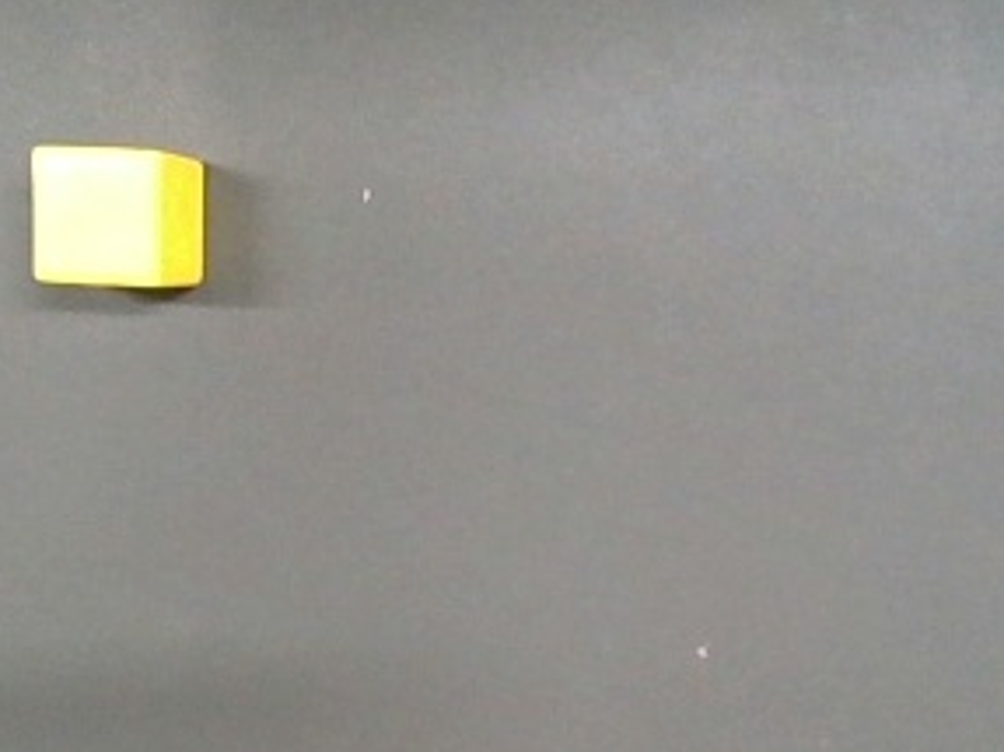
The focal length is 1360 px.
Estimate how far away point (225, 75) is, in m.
0.537
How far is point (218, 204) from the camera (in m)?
0.546
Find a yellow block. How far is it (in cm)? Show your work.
Pixel: (117, 208)
Edge pixels: (34, 213), (201, 220)
Apparent size = sqrt((201 - 34)^2 + (220 - 213)^2) = 167 px
True size: about 6.3 cm
Depth = focal length * true size / apparent size = 1360 * 6.3 / 167 = 51.3 cm
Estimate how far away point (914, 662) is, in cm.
57.3
